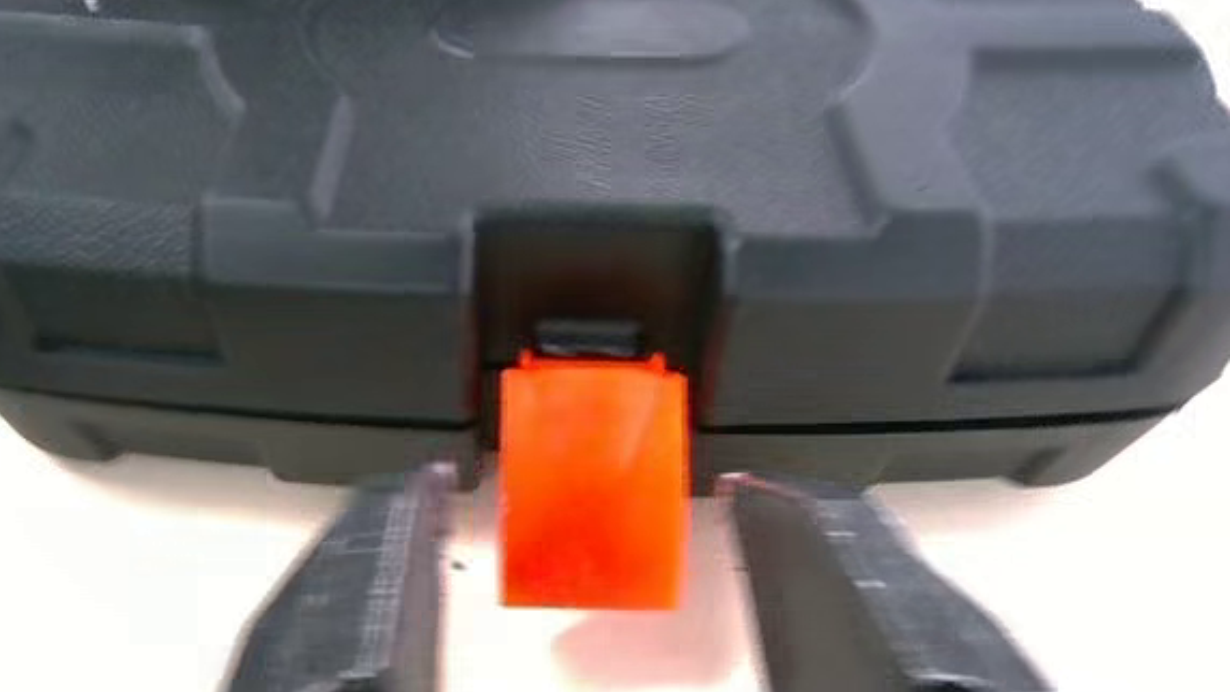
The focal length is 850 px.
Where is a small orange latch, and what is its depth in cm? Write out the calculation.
Pixel: (592, 430)
Endpoints: (594, 362), (594, 607)
Apparent span = 607 - 362 = 245 px
Physical span ≈ 3.4 cm
Depth = focal length · physical span / apparent span = 850 · 3.4 / 245 = 11.8 cm
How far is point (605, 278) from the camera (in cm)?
12.3
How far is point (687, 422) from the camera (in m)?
0.14
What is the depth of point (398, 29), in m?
0.15
